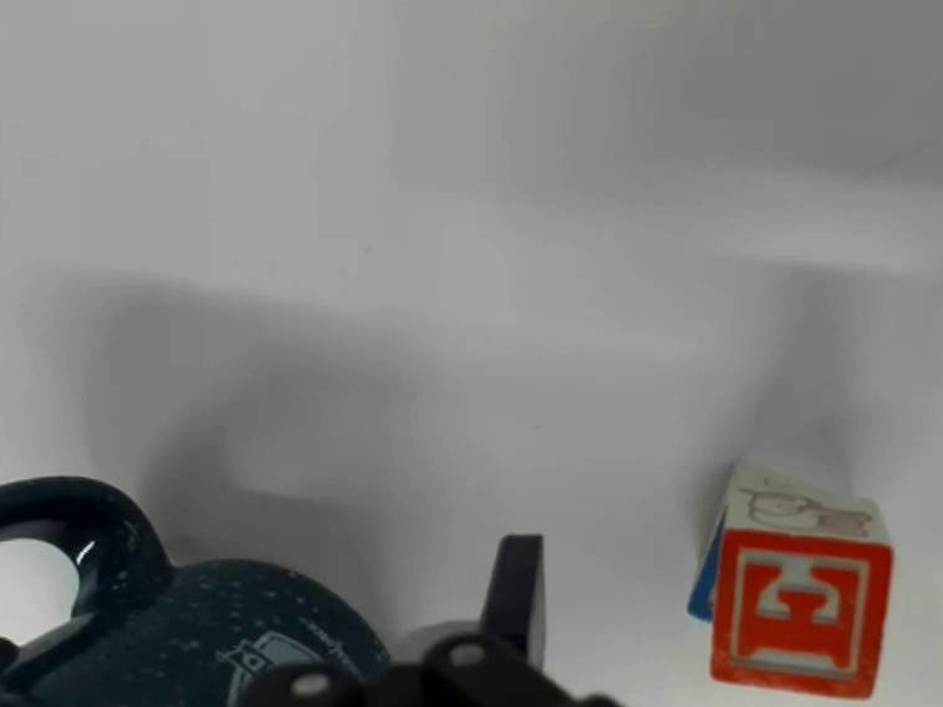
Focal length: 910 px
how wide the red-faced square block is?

2.9 cm

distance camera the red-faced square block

16.1 cm

